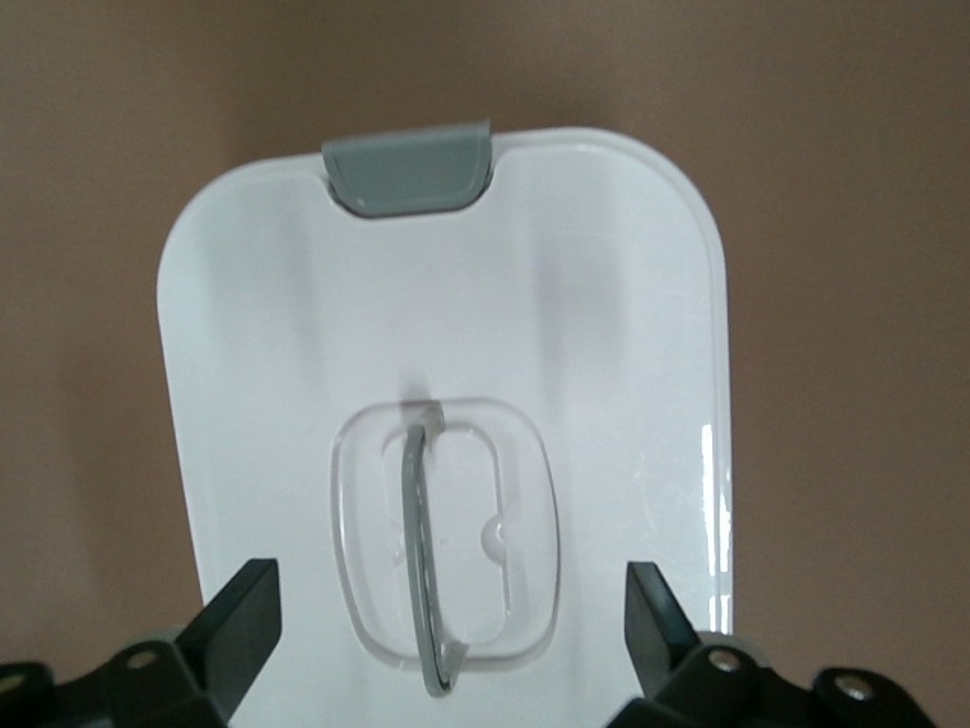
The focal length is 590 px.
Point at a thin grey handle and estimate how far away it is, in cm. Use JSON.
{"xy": [440, 655], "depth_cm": 23.4}
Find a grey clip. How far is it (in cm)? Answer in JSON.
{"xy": [426, 170], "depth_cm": 21.8}
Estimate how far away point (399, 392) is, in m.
0.240
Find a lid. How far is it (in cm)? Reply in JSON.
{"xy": [449, 402], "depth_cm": 23.8}
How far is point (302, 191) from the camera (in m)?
0.228
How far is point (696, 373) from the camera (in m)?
0.225
